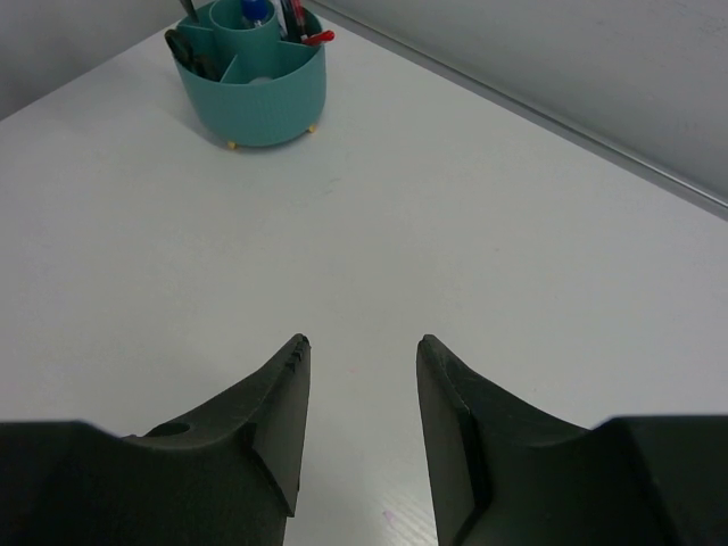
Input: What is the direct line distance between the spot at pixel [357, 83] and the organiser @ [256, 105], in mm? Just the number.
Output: 176
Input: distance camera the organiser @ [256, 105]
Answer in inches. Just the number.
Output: 16.5
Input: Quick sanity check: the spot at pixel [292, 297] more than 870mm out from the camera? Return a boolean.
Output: false
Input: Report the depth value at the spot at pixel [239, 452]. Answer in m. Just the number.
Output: 0.066
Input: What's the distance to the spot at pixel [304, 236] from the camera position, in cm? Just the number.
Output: 43.5
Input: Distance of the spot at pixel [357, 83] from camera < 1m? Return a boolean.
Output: true
